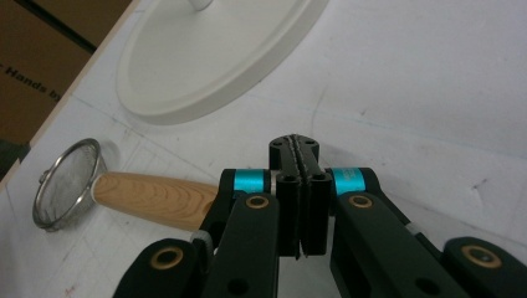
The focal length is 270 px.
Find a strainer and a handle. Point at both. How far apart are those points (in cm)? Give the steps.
Strainer: pixel (66, 180), depth ≈ 22.8 cm
Handle: pixel (152, 199), depth ≈ 13.2 cm
Gap across the image ≈ 11.2 cm
Depth gap = 22.8 - 13.2 = 9.6 cm
Total distance = √(gap across the image² + depth gap²) = √(11.2² + 9.6²) = 14.8 cm
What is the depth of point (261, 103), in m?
0.146
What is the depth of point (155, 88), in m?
0.193
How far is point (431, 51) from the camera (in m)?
0.108
